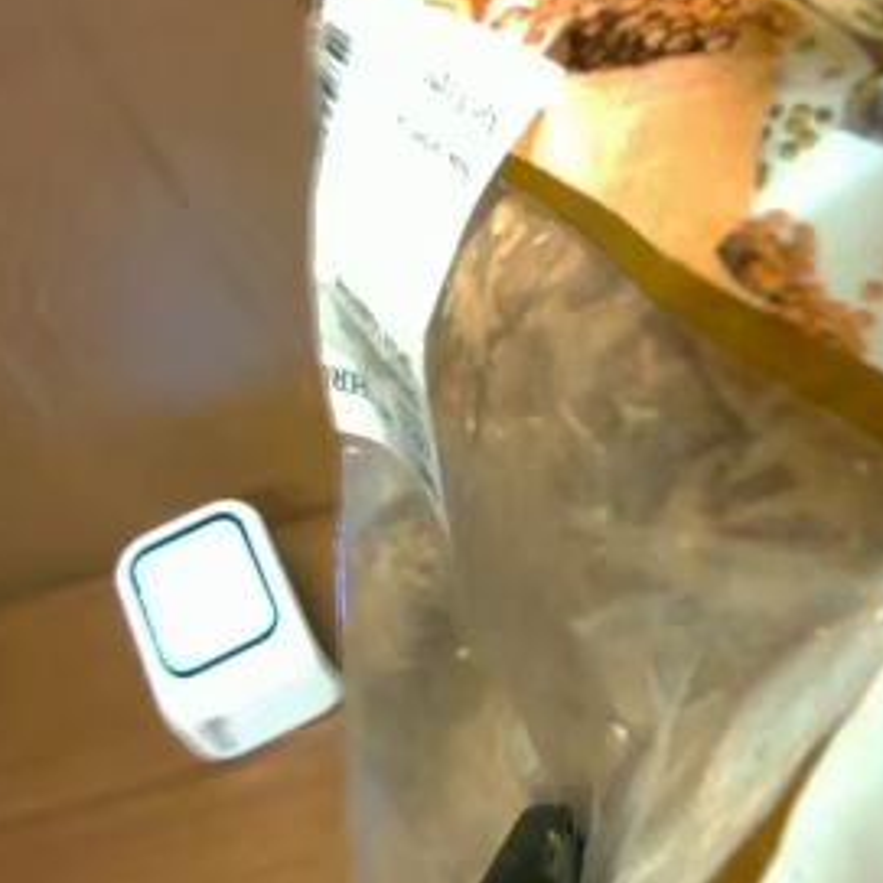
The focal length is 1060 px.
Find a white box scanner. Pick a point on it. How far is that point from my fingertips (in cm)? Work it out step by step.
Where the fingertips would meet: at (594, 865), depth ≈ 9.5 cm
White box scanner: at (226, 646), depth ≈ 60.0 cm
Ahead = object depth - fingertip depth = 60.0 - 9.5 = 50.5 cm
Right of the fingertips ≈ -21.0 cm
Down from the fingertips ≈ 6.1 cm
Straight-line distance = sqrt(ahead^2 + right^2 + down^2) = sqrt(50.5^2 + (-21.0)^2 + 6.1^2) = 55.0 cm
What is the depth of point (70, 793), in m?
0.64
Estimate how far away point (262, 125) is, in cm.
50.3
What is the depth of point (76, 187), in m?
0.51
